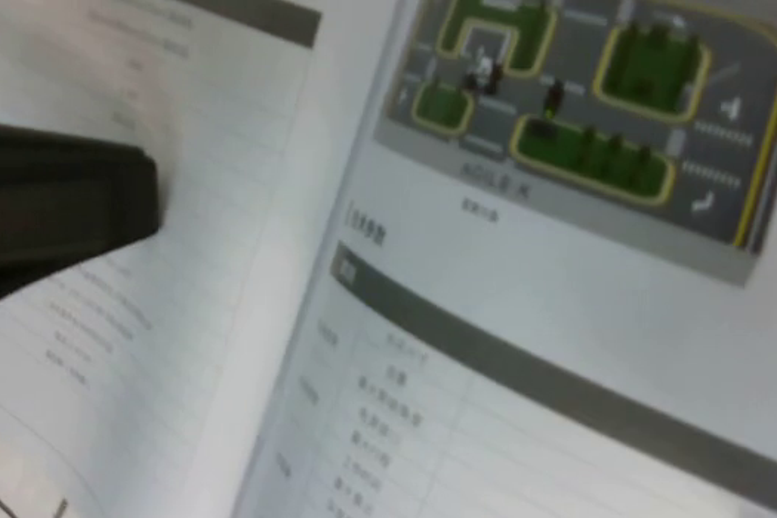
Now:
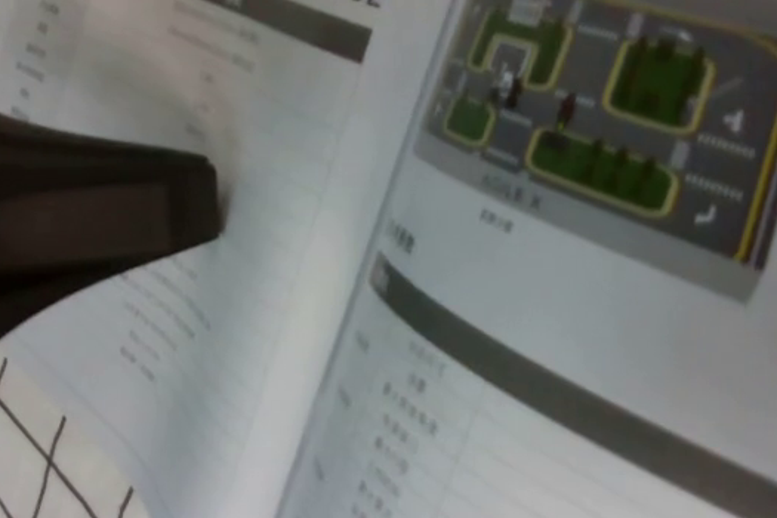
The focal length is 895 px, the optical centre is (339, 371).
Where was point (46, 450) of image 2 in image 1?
out of view
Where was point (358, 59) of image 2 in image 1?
[308, 44]
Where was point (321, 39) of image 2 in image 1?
[270, 21]
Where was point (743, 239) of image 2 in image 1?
[740, 225]
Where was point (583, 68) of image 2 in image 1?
[567, 55]
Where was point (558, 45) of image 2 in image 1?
[542, 30]
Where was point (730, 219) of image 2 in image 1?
[727, 206]
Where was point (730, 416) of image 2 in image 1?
[729, 398]
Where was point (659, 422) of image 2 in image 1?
[658, 407]
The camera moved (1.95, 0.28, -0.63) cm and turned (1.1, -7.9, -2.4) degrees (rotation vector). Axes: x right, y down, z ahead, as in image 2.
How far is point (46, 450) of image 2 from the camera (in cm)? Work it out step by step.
Same point in image 1: out of view, so can't triangulate
Depth ~ 32.6 cm
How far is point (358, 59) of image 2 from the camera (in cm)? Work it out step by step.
Same point in image 1: (308, 44)
Lens distortion: small
Corrected for the turn = (308, 44) rotated by (-1.1, 7.9, 2.4) degrees = (445, 63)
Disparity in x = 445 - 358 = 87 px
Pixels from centre = 445 - 339 = 106 px
Depth = (focal length * move right - pixels from centre * move ahead) / disparity = (895 * 1.95 - 106 * (-0.63)) / 87 = (1745.25 - (-66.78)) / 87 = 1812.03 / 87 = 20.8 cm
